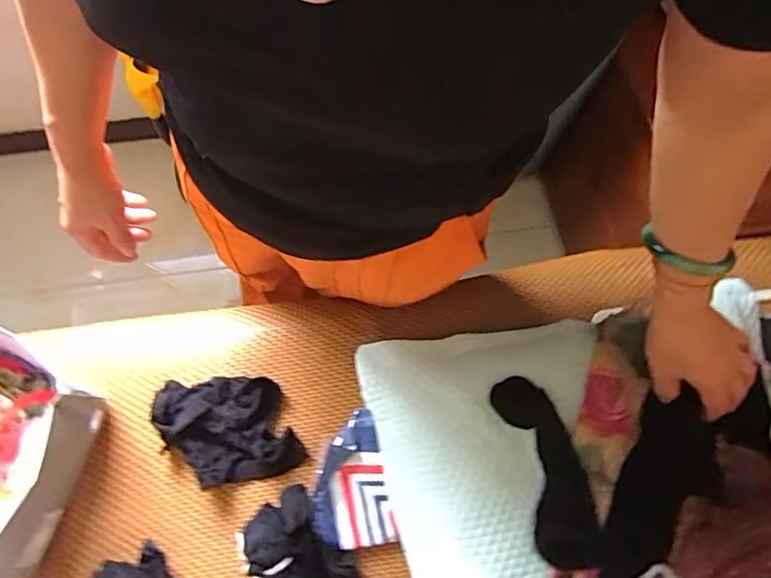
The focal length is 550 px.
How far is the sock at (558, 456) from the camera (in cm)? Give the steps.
Edges: (518, 376), (580, 570)
Actual size ≈ 20.6 cm
Apparent size = sqrt((580 - 518)^2 + (570 - 376)^2) = 204 px
Depth = focal length * actual size / apparent size = 550 * 20.6 / 204 = 55.5 cm
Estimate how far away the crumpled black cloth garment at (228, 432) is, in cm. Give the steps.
Edges: (157, 432), (295, 432)
Actual size ≈ 17.4 cm
Apparent size = 295 - 157 = 138 px
Depth = focal length * actual size / apparent size = 550 * 17.4 / 138 = 69.3 cm
